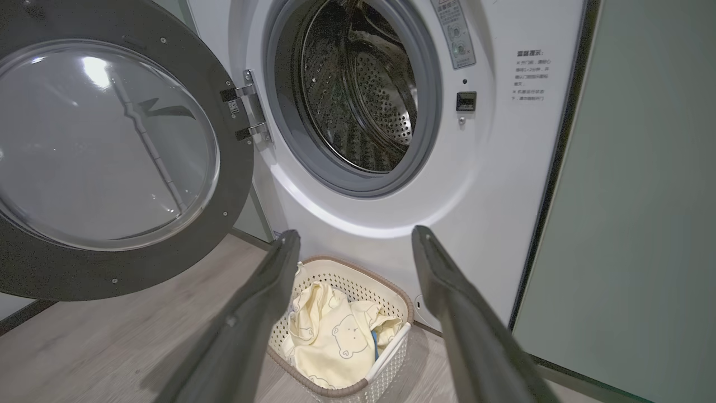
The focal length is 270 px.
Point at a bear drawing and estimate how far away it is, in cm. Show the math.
Pixel: (351, 342)
Edge pixels: (340, 323), (355, 352)
Span in pixels = √((355 - 340)² + (352 - 323)²) = 33 px
True span ≈ 5.8 cm
Distance = focal length · true span / span in pixels = 270 · 5.8 / 33 = 47.5 cm
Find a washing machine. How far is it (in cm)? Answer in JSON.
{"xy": [373, 105], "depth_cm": 43.2}
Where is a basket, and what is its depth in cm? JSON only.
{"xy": [364, 286], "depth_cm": 58.9}
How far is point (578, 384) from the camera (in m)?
0.426
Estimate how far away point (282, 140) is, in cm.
56.0
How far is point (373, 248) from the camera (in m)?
0.539
